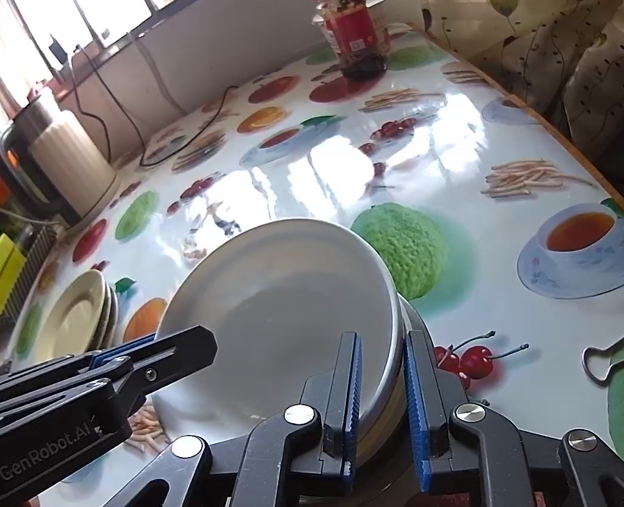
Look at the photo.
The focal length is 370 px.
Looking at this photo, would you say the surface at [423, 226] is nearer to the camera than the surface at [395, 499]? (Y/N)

N

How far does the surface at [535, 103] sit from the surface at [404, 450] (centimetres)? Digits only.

52.2

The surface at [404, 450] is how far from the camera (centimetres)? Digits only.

12.9

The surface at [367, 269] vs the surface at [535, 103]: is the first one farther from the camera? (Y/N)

N

